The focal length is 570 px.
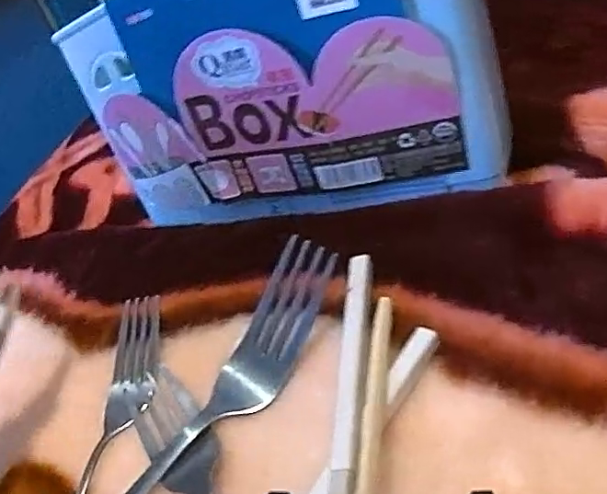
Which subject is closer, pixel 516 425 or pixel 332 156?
pixel 516 425

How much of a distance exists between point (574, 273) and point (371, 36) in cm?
10.7

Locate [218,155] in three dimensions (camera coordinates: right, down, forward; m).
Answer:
(-0.037, -0.041, 0.245)

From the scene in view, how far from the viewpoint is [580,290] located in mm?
163

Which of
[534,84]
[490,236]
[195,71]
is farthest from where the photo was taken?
[534,84]

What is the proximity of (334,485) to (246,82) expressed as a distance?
0.492ft

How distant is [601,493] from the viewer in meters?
0.115

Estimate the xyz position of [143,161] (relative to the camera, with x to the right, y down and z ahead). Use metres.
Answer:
(-0.078, -0.044, 0.268)

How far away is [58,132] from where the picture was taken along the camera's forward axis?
0.746 metres

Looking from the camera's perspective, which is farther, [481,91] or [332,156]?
[332,156]

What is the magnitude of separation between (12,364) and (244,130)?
0.529 ft

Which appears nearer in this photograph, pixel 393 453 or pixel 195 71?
pixel 393 453

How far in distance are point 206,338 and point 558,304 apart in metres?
0.126

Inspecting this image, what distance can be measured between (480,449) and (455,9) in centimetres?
14.8

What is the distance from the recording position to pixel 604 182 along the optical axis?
189mm

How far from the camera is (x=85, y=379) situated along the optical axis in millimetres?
221

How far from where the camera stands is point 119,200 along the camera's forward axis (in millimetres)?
362

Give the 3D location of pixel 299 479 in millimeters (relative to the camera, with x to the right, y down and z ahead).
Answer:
(-2, 66, 152)

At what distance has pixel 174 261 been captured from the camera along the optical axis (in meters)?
0.257

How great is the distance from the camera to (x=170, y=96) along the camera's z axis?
23.2 centimetres

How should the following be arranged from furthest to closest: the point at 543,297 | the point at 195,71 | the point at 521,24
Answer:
the point at 521,24 > the point at 195,71 > the point at 543,297

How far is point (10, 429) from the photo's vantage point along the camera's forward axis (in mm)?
221

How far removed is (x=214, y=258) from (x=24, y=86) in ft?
2.011
